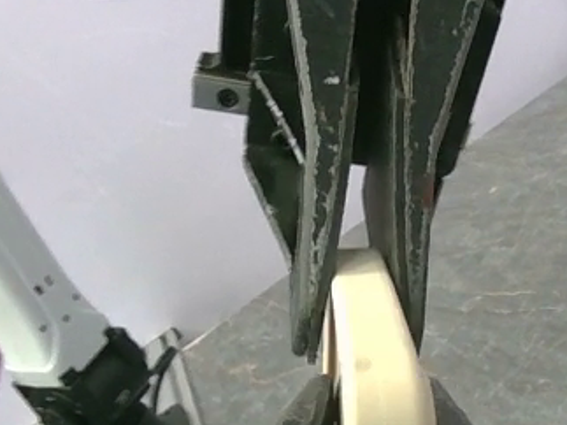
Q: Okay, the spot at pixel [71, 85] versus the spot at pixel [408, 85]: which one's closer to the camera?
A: It's the spot at pixel [408, 85].
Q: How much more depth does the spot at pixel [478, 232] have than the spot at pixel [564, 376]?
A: by 9 inches
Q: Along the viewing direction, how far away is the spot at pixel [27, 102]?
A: It's about 32 inches away.
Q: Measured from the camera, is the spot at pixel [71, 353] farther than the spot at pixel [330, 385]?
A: Yes.
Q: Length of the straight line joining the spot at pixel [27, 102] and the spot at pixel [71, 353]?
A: Around 15 inches.
